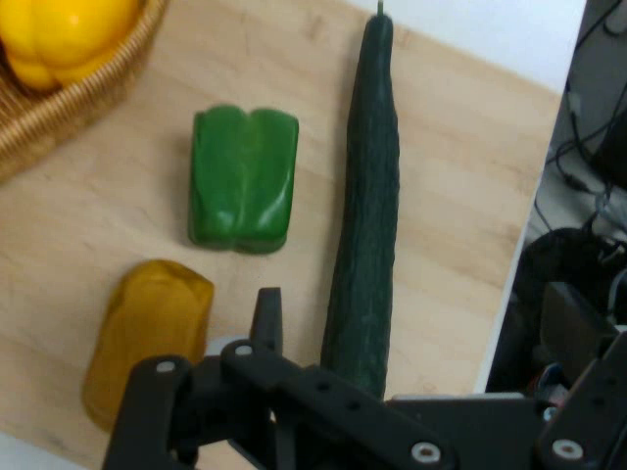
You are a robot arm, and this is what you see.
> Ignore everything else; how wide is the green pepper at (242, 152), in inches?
roughly 2.2 inches
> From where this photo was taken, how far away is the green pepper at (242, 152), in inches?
roughly 12.6 inches
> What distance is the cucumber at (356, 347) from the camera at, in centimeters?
roughly 31.6 centimeters
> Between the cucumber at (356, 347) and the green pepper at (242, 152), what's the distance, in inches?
roughly 4.8 inches
